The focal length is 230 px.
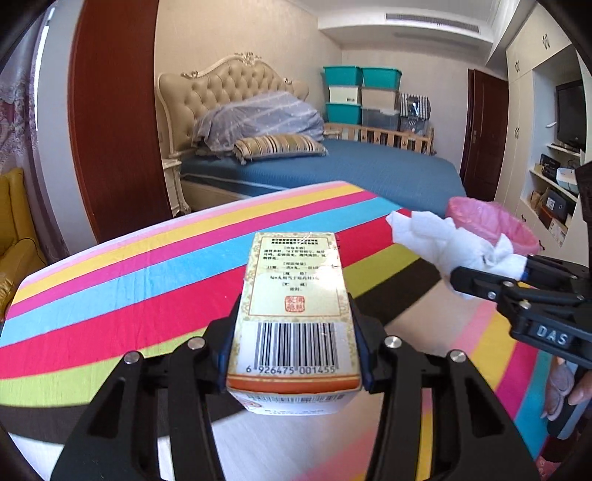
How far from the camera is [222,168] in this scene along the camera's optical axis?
1.354 m

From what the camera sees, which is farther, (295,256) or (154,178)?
(154,178)

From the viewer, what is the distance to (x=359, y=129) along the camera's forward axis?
119.85 inches

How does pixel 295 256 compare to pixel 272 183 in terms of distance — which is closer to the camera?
pixel 295 256

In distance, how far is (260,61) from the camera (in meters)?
1.892

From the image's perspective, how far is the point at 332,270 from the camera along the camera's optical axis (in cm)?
11.5

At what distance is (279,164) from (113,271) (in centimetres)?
109.3

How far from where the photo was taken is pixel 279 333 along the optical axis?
0.282 ft

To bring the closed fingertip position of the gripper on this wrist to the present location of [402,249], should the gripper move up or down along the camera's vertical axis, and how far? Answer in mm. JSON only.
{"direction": "up", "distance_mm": 28}

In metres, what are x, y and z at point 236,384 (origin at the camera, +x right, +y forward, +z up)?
(-0.022, 0.070, -0.051)

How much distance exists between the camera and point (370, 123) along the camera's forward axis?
114.25 inches

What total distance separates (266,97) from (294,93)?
100.5 cm

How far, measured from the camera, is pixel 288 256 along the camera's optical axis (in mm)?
122

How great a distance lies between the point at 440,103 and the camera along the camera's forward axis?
270.2cm

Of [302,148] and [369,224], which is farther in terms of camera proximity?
[302,148]

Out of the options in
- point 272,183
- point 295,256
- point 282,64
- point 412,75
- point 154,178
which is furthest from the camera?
point 412,75

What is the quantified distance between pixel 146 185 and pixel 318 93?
3354 mm

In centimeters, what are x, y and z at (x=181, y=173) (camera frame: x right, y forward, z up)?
(-95.0, 166.2, 58.7)

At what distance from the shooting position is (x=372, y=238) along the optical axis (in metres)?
0.317

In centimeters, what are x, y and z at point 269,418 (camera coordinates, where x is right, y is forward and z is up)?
(-1.8, 12.3, -12.0)

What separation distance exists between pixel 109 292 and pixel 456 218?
21.85 inches

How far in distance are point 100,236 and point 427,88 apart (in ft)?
14.411

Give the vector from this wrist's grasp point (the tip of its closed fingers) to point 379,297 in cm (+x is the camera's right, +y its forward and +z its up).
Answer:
(8.7, 9.0, -2.0)

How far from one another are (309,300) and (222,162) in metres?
1.487

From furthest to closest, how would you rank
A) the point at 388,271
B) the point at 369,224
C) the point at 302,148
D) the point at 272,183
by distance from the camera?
the point at 302,148
the point at 272,183
the point at 369,224
the point at 388,271

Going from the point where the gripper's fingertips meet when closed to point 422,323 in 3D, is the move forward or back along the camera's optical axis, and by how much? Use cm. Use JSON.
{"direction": "forward", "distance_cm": 5.6}

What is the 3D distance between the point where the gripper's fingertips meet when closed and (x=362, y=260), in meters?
0.167
